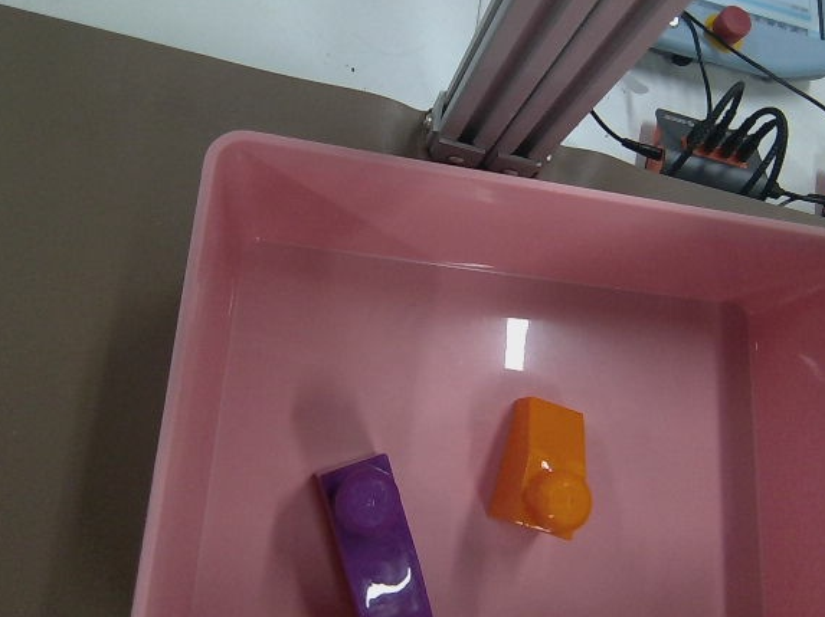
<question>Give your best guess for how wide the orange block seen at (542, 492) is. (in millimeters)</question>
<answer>44 mm</answer>
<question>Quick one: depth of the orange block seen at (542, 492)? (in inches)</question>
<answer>11.8 in</answer>
